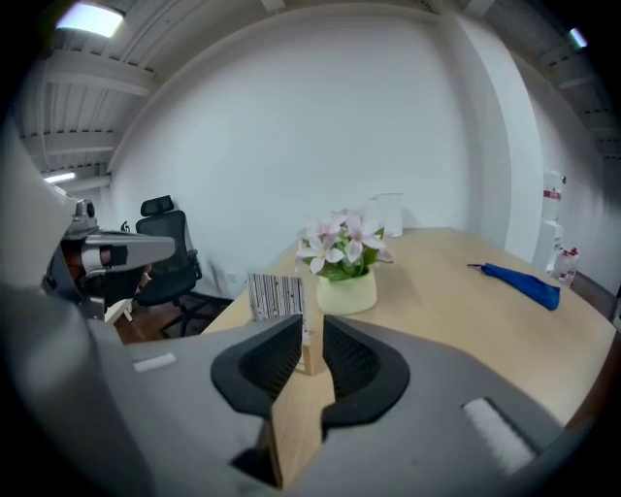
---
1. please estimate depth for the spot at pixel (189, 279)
971 mm.
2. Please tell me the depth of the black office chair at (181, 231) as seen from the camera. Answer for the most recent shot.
1129 mm.
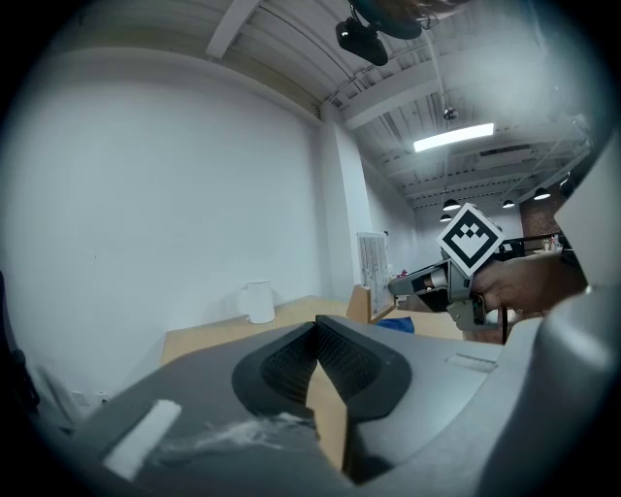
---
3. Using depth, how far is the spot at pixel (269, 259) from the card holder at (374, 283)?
847 mm.
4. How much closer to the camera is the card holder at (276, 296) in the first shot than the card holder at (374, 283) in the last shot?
40 mm.
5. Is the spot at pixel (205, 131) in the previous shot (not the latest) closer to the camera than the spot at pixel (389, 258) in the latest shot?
Yes.
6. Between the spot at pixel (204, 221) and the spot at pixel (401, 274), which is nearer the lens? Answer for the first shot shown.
The spot at pixel (401, 274).
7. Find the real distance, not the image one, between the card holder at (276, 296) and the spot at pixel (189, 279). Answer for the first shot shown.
1261 mm.
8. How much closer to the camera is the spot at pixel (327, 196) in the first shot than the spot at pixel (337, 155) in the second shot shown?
417 mm.
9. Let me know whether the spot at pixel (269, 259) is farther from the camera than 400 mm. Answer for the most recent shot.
Yes.
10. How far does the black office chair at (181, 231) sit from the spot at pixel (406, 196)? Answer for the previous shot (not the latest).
1882 mm.
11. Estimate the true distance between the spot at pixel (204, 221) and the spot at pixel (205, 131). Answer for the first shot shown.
776 mm.
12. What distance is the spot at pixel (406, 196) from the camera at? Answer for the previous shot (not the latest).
777 mm.
